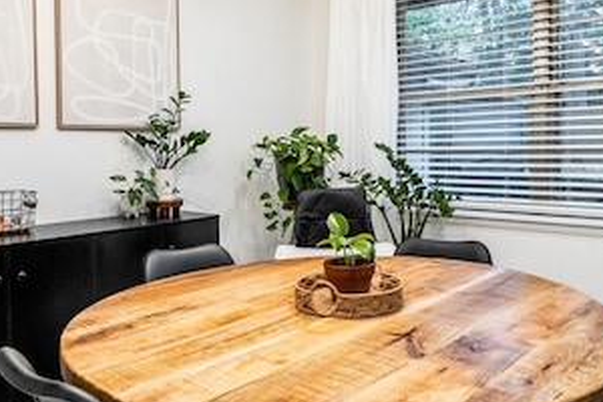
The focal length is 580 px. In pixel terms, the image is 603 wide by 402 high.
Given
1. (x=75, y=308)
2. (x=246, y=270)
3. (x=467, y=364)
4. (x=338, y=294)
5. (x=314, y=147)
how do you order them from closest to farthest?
1. (x=467, y=364)
2. (x=338, y=294)
3. (x=246, y=270)
4. (x=75, y=308)
5. (x=314, y=147)

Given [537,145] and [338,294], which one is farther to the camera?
[537,145]

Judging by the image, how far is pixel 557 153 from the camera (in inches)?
123

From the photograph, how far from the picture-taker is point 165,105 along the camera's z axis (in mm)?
3235

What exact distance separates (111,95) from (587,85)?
2494 mm

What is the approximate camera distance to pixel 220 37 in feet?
11.5

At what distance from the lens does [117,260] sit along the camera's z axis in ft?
8.56

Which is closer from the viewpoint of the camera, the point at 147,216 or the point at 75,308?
the point at 75,308

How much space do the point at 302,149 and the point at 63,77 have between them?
4.77 feet

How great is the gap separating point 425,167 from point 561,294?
2059mm

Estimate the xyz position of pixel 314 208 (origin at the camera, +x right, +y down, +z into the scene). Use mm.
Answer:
(80, 31, 3321)

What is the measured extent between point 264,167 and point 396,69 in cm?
108

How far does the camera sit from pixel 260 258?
12.7 ft

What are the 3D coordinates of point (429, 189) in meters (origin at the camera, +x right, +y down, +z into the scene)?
(0.80, -0.08, 3.58)

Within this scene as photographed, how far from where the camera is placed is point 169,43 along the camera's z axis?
3.21 meters

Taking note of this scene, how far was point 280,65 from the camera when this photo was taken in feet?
12.8

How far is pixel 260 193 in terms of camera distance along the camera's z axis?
3840mm

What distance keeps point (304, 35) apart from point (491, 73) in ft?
4.55

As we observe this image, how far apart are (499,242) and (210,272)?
1.92 metres

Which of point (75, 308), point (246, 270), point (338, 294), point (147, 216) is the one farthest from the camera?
point (147, 216)

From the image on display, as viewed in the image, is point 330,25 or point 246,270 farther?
point 330,25

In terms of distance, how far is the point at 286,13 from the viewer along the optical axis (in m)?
3.91

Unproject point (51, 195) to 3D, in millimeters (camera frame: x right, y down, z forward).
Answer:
(-1198, -33, 2793)
